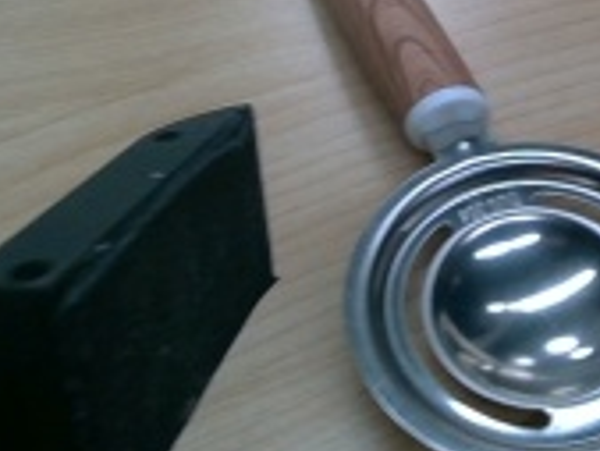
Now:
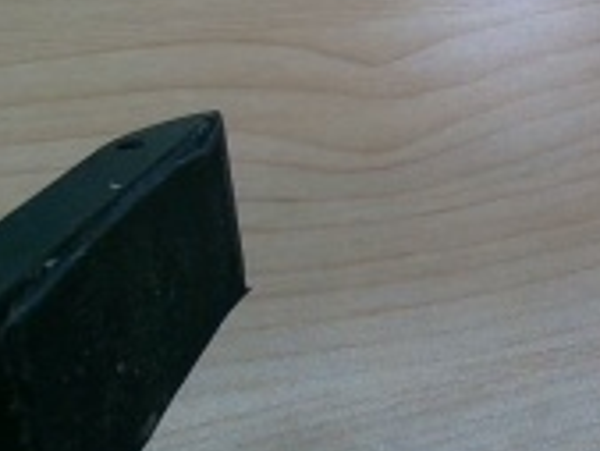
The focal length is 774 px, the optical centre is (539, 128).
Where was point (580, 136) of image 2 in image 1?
hidden
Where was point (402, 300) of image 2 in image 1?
out of view
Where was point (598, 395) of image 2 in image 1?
out of view
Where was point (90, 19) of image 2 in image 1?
out of view
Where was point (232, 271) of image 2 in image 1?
on the gripper
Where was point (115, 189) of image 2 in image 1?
on the gripper
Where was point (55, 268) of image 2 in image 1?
on the gripper
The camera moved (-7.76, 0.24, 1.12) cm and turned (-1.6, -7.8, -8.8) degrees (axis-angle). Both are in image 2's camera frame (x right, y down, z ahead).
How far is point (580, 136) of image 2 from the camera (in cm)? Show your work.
Same point in image 1: hidden, so can't triangulate
Depth by eye ≈ 16.0 cm
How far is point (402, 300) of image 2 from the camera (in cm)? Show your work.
Same point in image 1: out of view, so can't triangulate
Depth by eye ≈ 13.2 cm
